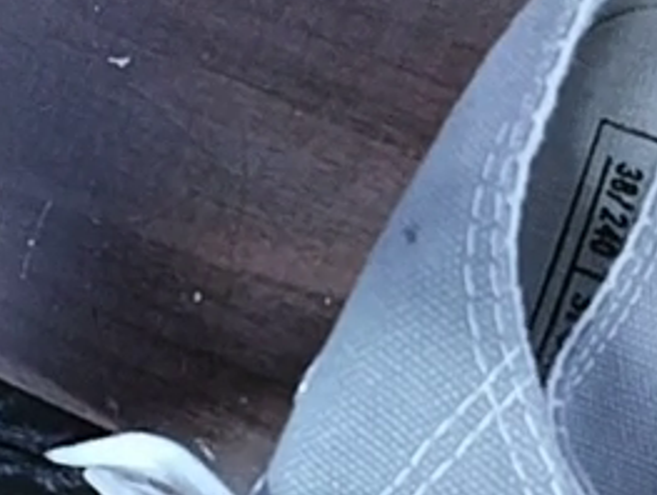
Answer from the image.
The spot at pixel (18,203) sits 18.9cm from the camera.
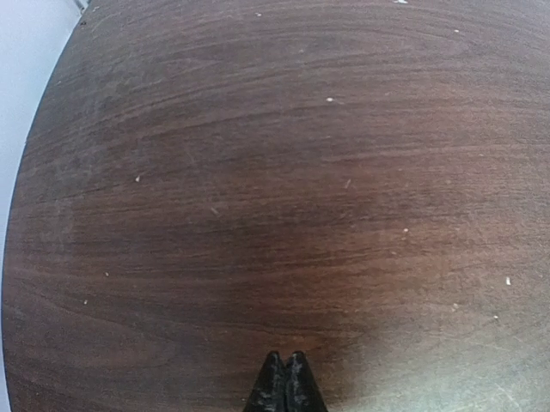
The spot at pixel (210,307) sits 14.1cm from the camera.
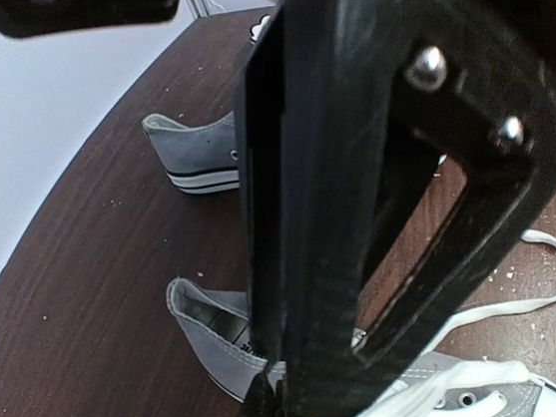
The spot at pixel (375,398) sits 5.6cm from the camera.
